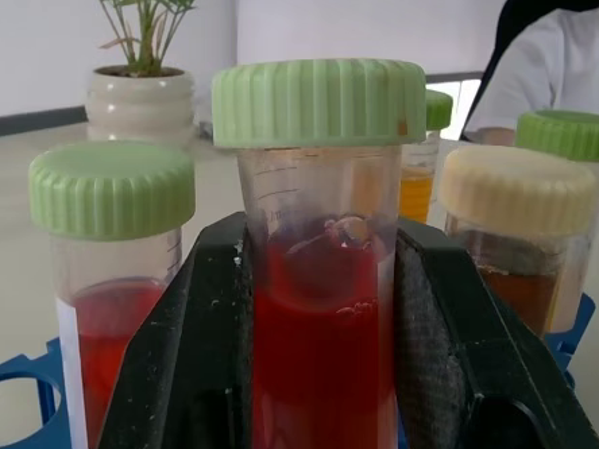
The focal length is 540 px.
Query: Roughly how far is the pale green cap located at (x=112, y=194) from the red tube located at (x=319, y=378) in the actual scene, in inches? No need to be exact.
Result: around 2 in
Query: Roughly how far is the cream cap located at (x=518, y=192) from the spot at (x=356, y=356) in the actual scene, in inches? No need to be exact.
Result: around 3 in
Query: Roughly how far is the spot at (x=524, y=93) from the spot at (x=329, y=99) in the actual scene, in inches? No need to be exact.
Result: around 37 in
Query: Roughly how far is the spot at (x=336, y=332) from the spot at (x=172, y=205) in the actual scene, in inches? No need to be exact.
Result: around 2 in
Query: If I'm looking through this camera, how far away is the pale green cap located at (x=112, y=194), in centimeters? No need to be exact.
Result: around 10 cm
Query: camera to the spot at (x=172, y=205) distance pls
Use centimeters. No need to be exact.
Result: around 11 cm
